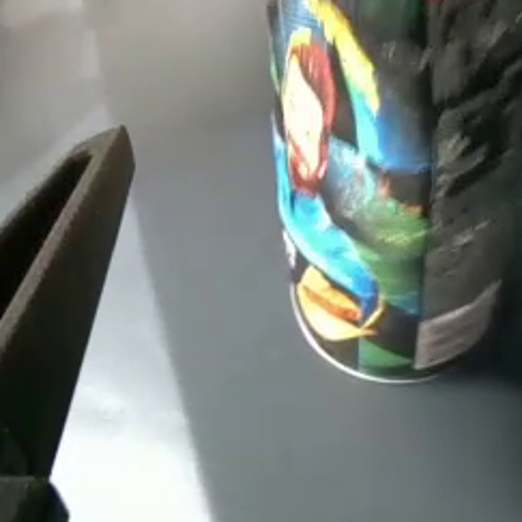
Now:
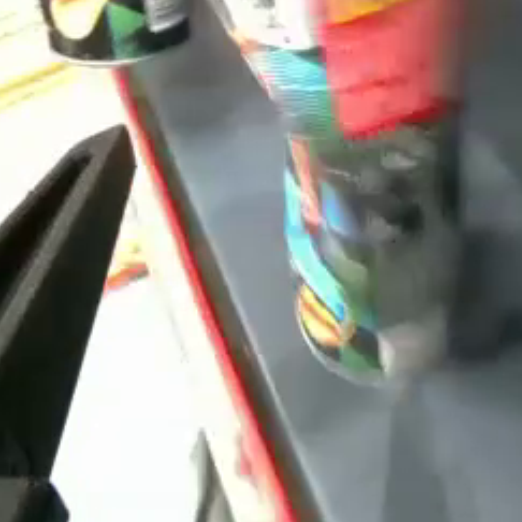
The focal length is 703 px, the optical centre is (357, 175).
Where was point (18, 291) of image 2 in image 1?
on the gripper
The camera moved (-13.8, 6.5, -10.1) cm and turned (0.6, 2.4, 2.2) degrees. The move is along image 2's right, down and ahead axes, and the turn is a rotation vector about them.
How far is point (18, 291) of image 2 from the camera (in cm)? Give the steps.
Match in image 1: it moves with the camera, so can't triangulate
Depth ≈ 8.8 cm
